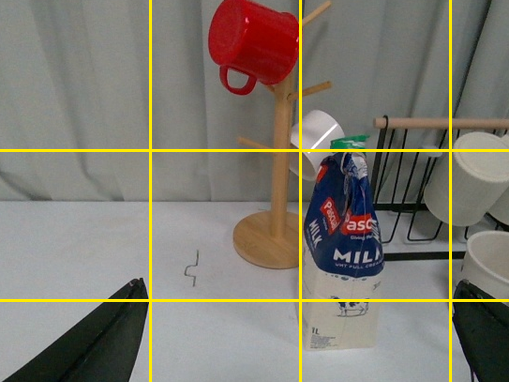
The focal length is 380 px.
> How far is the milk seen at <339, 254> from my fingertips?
0.223 metres
